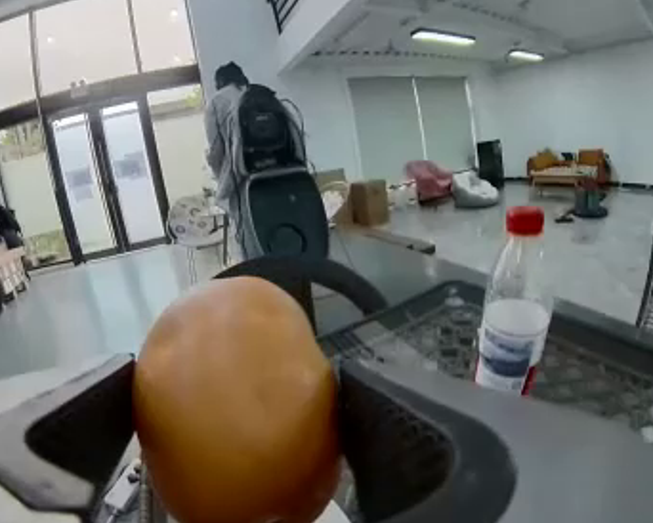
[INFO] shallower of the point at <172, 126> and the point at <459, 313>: point at <459, 313>
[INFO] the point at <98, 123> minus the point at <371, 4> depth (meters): 0.60
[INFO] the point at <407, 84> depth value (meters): 5.04
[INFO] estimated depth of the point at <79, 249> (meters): 3.24
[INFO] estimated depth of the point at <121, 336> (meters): 1.69
